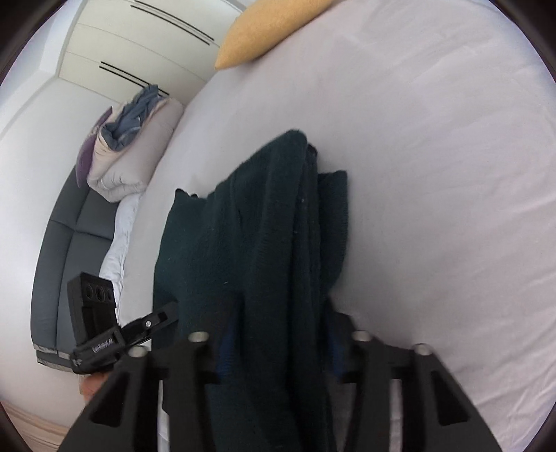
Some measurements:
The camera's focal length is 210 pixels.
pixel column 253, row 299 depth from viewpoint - 0.096 m
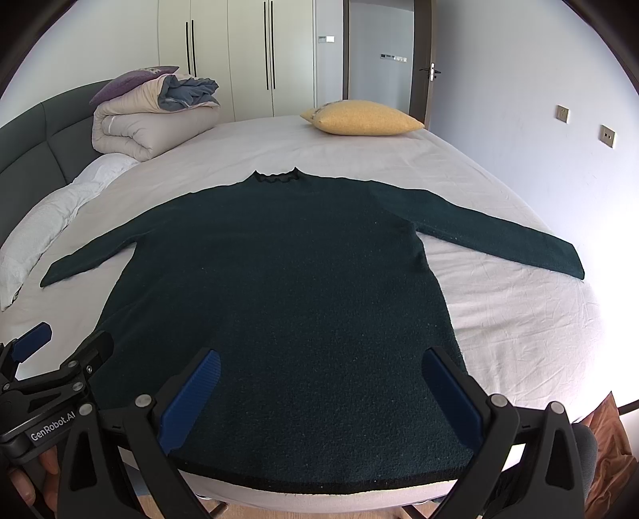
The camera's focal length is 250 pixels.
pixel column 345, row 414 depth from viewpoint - 0.165 m
